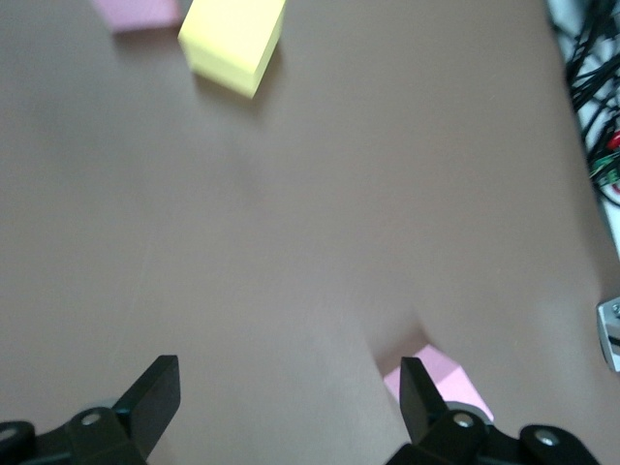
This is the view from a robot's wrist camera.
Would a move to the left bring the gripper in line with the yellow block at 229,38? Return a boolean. true
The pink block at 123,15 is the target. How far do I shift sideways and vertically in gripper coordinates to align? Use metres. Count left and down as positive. [+0.144, -0.230]
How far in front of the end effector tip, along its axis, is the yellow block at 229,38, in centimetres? 12.8
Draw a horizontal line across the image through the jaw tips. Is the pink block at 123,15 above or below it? above
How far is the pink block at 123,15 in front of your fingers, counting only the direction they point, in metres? 0.159
